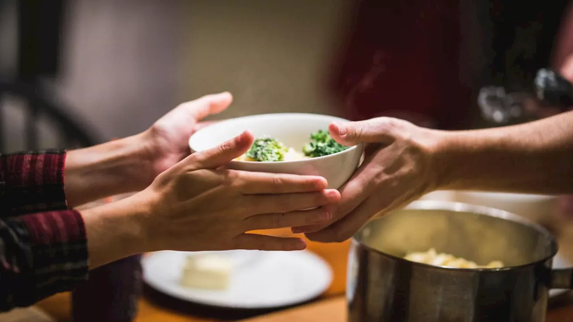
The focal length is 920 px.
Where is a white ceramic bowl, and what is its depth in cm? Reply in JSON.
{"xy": [287, 135], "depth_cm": 100.8}
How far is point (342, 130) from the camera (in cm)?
88.1
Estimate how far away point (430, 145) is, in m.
0.933
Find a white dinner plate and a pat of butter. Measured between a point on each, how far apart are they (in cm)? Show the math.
White dinner plate: at (246, 277), depth ≈ 117.9 cm
Pat of butter: at (206, 272), depth ≈ 113.5 cm
Offset in the image plane ≈ 4.9 cm
Depth offset = 117.9 - 113.5 = 4.4 cm
Total distance = √(offset in the image plane² + depth offset²) = √(4.9² + 4.4²) = 6.6 cm
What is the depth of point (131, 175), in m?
1.037
